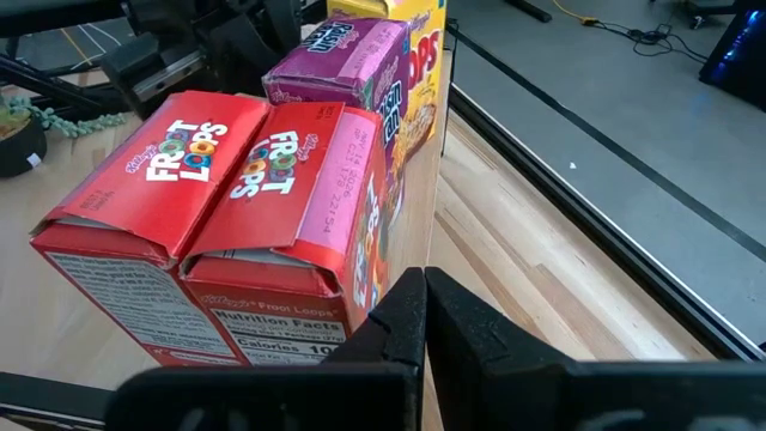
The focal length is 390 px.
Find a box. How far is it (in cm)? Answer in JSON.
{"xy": [115, 235], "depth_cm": 9.8}
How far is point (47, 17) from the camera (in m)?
0.790
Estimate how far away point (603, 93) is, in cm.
226.8
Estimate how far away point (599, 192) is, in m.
1.723
